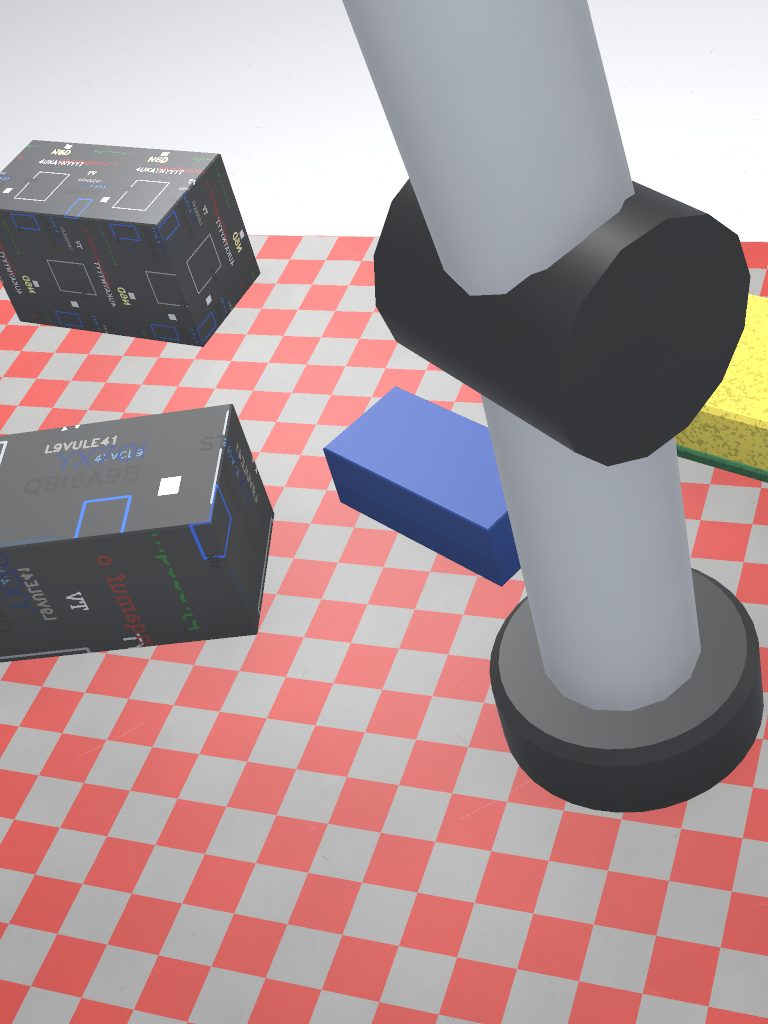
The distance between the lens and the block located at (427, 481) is 63.5 centimeters.
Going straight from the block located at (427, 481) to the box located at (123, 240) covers 22.3 centimeters.
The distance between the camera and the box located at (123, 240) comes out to 75.8 centimeters.
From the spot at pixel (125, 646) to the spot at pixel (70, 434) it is 9.1 centimeters.
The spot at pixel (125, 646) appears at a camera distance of 65.0 centimeters.
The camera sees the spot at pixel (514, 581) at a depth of 63.1 centimeters.
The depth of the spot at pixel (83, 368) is 80.1 centimeters.
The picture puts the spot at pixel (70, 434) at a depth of 65.4 centimeters.
